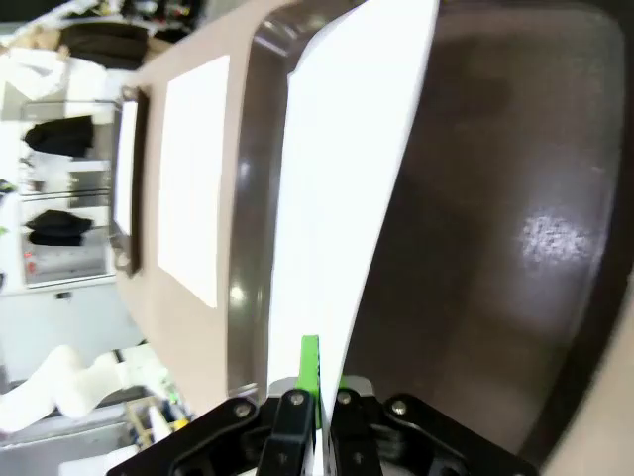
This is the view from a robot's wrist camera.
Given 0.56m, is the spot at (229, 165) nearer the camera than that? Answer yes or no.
yes
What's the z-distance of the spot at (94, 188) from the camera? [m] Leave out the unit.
3.703
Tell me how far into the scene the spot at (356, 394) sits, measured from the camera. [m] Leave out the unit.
0.104
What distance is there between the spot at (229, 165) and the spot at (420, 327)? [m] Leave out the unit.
0.260
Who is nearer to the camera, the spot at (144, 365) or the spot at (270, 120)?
spot at (270, 120)
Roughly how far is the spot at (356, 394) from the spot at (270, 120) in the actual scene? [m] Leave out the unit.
0.239
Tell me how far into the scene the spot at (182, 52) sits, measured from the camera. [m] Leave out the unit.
0.455
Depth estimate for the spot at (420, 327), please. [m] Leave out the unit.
0.197
